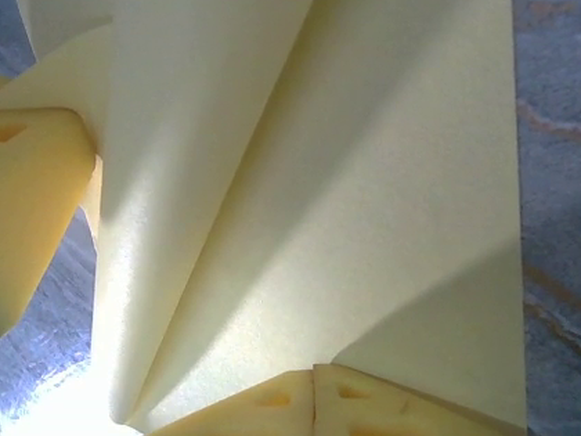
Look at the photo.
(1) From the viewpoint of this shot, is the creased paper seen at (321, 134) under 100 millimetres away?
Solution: yes
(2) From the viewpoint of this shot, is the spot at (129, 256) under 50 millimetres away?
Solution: no
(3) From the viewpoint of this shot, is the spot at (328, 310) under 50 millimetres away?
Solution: no
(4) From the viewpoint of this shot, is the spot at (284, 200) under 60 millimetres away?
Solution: no
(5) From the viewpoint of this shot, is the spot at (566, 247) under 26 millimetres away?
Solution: no
